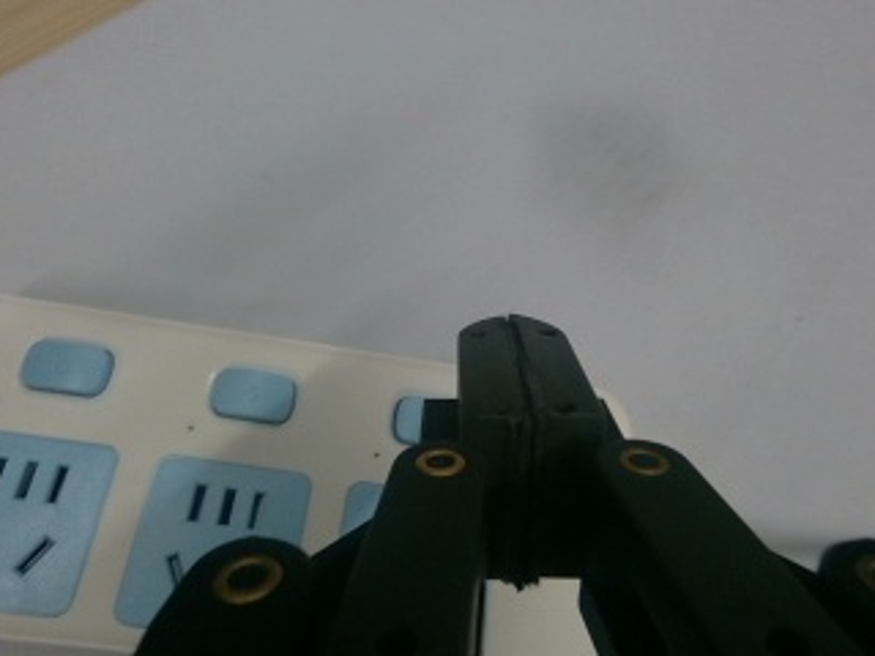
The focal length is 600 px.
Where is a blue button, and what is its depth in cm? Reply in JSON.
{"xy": [66, 367], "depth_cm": 13.3}
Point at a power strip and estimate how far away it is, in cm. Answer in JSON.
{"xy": [108, 441], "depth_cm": 13.0}
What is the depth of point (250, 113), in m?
0.200
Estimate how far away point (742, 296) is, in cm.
20.2
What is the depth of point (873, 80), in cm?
24.8
